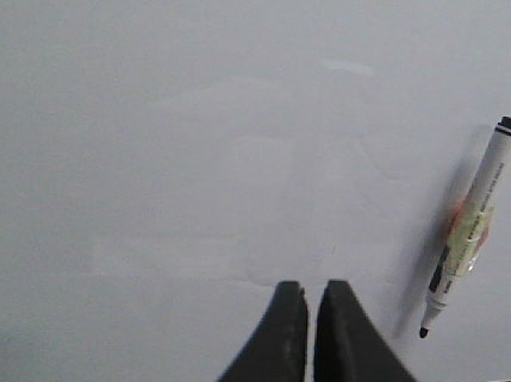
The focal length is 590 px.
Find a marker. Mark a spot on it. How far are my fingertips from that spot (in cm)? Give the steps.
Where the fingertips would meet: at (313, 323), depth ≈ 11.6 cm
Marker: at (469, 230), depth ≈ 33.2 cm
Ahead = object depth − fingertip depth = 33.2 − 11.6 = 21.6 cm
Right of the fingertips ≈ 8.8 cm
Down from the fingertips ≈ 0.9 cm
Distance = √(ahead² + right² + down²) = √(21.6² + 8.8² + 0.9²) = 23.3 cm
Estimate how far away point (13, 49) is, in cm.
23.4
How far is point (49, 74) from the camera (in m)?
0.241
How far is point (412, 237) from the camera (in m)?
0.333
